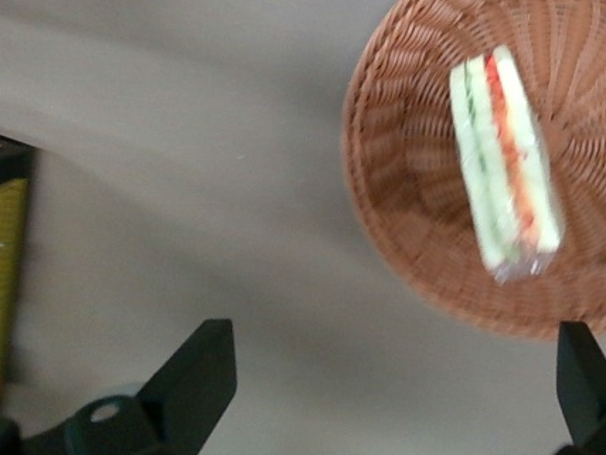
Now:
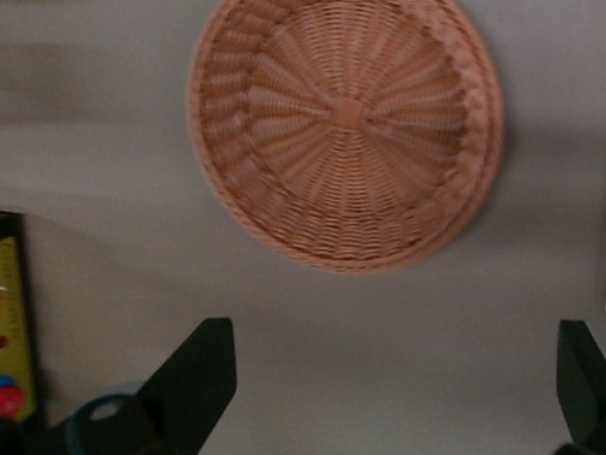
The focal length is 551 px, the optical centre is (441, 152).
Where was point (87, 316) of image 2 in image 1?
[96, 294]
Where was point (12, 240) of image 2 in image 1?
[21, 183]
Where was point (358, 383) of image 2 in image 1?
[432, 438]
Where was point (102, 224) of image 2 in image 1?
[152, 188]
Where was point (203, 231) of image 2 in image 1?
[291, 229]
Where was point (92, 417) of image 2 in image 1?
on the gripper
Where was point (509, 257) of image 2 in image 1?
out of view
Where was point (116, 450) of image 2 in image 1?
on the gripper
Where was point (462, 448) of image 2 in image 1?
out of view
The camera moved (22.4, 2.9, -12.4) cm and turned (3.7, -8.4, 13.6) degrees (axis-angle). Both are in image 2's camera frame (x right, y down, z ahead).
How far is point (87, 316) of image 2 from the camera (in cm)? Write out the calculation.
Match in image 1: (96, 294)
Lens distortion: small
Corrected for the turn = (96, 294) rotated by (-3.7, 8.4, -13.6) degrees = (236, 386)
Disparity in x = 236 − 87 = 149 px
Pixels from centre = 236 − 441 = -205 px
Depth = (focal length × move right − pixels from centre × move ahead) / disparity = (551 × 22.4 − (-205) × (-12.4)) / 149 = (12342.4 − 2542) / 149 = 9800.4 / 149 = 65.8 cm
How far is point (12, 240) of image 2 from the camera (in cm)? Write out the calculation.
Match in image 1: (21, 183)
Lens distortion: small
Corrected for the turn = (21, 183) rotated by (-3.7, 8.4, -13.6) degrees = (153, 295)
Disparity in x = 153 − 12 = 141 px
Pixels from centre = 153 − 441 = -288 px
Depth = (focal length × move right − pixels from centre × move ahead) / disparity = (551 × 22.4 − (-288) × (-12.4)) / 141 = (12342.4 − 3571.2) / 141 = 8771.2 / 141 = 62.2 cm
